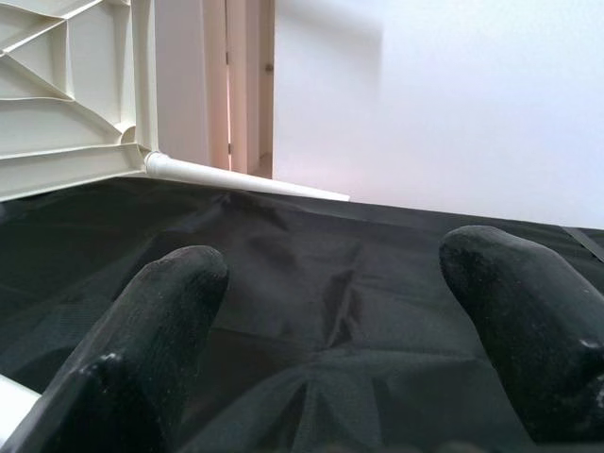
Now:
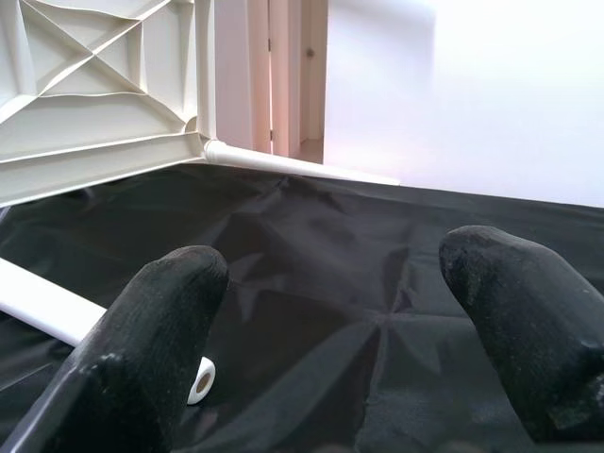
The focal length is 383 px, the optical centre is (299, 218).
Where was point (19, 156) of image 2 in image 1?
out of view
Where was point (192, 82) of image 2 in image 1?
[129, 90]
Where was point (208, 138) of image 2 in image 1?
[148, 150]
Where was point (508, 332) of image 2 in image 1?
on the gripper
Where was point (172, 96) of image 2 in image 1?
[105, 104]
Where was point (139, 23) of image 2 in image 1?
[63, 21]
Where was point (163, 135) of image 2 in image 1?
[94, 146]
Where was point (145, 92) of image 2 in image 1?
[72, 99]
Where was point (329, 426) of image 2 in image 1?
out of view
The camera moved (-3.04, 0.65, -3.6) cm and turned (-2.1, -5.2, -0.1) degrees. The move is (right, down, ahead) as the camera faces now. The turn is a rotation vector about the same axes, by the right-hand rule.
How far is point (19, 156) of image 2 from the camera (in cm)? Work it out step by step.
Same point in image 1: out of view, so can't triangulate
Depth ~ 47.8 cm
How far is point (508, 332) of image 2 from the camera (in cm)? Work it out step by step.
Same point in image 1: it moves with the camera, so can't triangulate
Depth ~ 7.3 cm
